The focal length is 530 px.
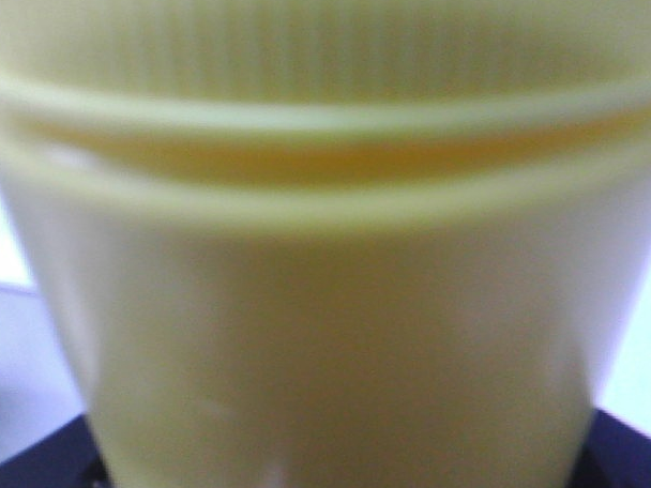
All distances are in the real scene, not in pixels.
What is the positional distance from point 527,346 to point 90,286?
0.234 meters

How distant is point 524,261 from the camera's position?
31.4cm

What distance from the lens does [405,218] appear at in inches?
12.23

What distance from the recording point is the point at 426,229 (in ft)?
1.006

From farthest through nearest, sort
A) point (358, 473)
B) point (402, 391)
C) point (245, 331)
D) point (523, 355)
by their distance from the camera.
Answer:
point (523, 355) → point (245, 331) → point (402, 391) → point (358, 473)

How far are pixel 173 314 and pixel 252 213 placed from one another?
0.080 m

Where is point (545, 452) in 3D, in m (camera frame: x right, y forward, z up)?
(0.029, 0.070, -0.027)

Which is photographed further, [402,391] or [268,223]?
[268,223]

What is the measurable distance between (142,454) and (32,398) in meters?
0.147

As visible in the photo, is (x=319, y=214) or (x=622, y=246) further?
(x=622, y=246)

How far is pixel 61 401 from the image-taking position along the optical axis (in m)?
0.188

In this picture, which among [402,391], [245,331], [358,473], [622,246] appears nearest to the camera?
[358,473]

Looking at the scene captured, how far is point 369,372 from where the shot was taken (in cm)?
11.2

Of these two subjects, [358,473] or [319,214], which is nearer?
[358,473]

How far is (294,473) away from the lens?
75mm

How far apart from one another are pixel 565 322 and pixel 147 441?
286 millimetres

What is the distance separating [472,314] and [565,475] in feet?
0.675

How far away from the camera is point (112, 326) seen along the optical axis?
27.3 centimetres

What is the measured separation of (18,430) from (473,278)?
0.217m

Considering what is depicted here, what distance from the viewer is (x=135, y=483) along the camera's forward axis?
0.216 feet

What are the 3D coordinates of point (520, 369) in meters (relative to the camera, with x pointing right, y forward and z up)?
(0.088, 0.240, -0.056)

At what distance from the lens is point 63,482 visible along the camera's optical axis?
0.064 metres

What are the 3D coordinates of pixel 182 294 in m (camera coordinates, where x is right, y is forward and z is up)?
(-0.076, 0.282, -0.027)
